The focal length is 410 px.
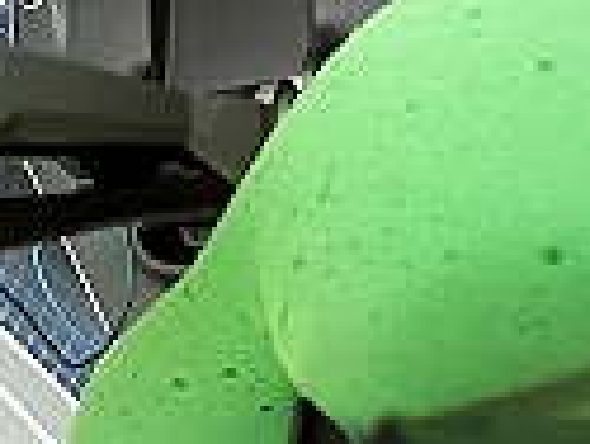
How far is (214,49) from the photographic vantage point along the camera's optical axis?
461 mm

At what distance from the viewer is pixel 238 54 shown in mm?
452

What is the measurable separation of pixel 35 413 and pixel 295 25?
103.3 centimetres

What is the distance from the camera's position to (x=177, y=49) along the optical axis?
1.563 ft

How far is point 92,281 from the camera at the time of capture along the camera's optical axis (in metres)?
0.483

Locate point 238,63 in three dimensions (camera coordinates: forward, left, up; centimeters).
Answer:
(45.1, 6.3, 17.4)

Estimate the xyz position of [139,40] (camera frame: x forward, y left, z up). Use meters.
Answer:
(0.449, 0.174, 0.203)

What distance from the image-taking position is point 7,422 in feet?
2.914

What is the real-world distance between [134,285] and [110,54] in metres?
0.270

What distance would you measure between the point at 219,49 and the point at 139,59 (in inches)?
3.54

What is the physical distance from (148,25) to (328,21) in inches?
8.04

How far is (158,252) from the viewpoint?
43.9cm

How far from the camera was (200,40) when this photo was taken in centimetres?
46.7

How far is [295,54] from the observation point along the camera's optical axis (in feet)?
1.414

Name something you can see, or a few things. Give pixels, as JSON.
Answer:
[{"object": "sponge", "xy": [446, 214]}]
